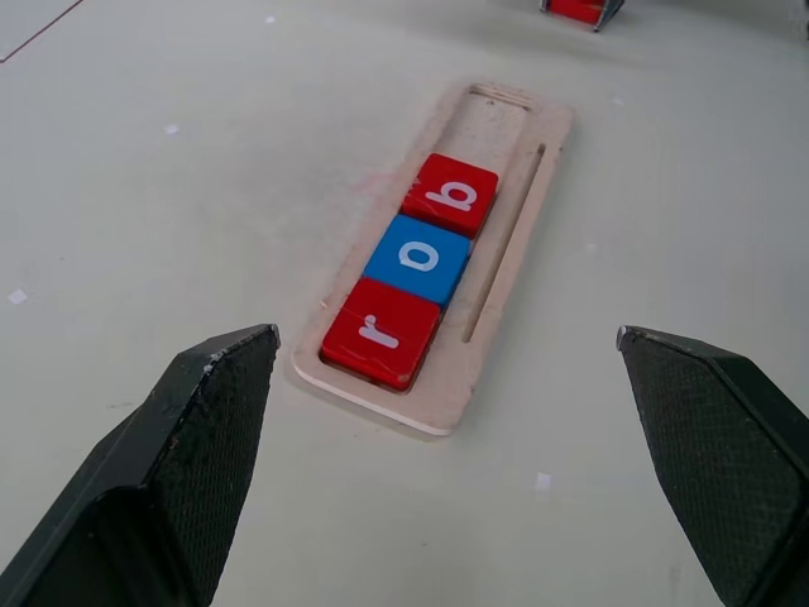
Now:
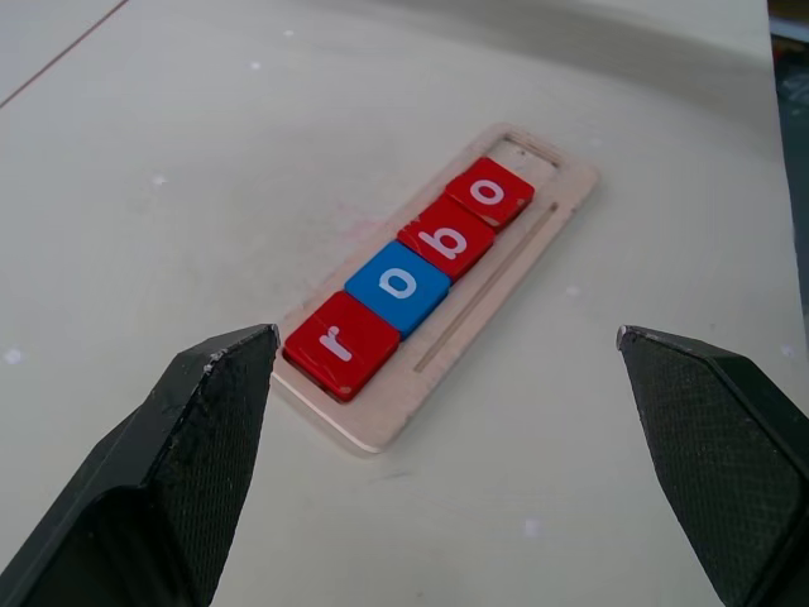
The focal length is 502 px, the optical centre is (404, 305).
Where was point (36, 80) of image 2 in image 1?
[46, 27]
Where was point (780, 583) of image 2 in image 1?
on the gripper
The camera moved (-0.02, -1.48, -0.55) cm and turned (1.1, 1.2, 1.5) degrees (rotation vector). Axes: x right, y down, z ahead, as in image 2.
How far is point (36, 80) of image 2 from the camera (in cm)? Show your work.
In image 1: (46, 27)
Lens distortion: small
Corrected for the turn = (46, 27) rotated by (-1.1, -1.2, -1.5) degrees = (27, 45)
Disparity in y = 45 - 80 = -35 px
Pixels from centre = 45 - 305 = -260 px
Depth = (focal length × move down - pixels from centre × move ahead) / disparity = (502 × (-1.48) - (-260) × (-0.55)) / (-35) = (-742.96 - 143) / (-35) = -885.96 / (-35) = 25.3 cm
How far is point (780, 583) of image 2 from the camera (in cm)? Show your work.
In image 1: it moves with the camera, so can't triangulate
Depth by eye ≈ 6.3 cm
